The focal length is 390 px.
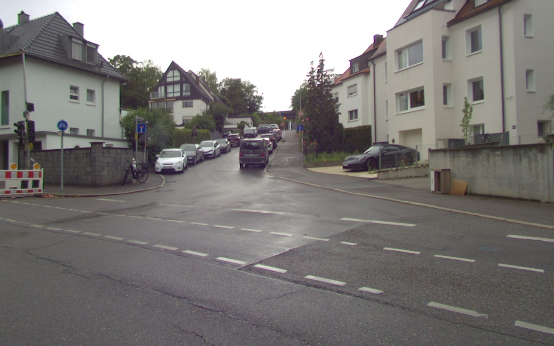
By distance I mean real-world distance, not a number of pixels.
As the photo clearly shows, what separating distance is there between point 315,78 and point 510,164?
22168 mm

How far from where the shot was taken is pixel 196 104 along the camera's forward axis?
6677 cm

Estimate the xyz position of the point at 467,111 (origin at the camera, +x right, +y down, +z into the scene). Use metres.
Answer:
(10.38, -3.30, 22.88)

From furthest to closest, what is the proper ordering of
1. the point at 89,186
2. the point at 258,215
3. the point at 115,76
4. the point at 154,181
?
the point at 115,76 > the point at 154,181 > the point at 89,186 > the point at 258,215

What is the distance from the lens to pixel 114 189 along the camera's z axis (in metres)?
16.1

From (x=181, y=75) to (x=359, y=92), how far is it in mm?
34605

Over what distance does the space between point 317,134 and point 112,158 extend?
1804cm

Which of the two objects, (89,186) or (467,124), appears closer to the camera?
(89,186)

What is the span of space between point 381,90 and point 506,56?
10819 mm

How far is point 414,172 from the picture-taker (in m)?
19.0

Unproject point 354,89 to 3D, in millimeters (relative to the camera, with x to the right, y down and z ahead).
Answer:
(8787, -9451, 46203)

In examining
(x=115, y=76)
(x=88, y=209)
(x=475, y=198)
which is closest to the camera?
(x=88, y=209)

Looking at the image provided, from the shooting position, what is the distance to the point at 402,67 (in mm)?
29659

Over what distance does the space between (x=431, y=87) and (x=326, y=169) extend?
828cm

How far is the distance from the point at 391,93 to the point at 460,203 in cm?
2012

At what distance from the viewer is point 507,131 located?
76.4 ft

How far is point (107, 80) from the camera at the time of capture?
1100 inches

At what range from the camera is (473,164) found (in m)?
13.2

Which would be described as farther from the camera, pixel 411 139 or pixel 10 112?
pixel 411 139

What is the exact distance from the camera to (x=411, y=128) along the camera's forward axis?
91.3 feet

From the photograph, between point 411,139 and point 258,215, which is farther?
point 411,139

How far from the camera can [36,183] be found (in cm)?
1642

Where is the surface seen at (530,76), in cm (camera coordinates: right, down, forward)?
(1401, -528, 2353)
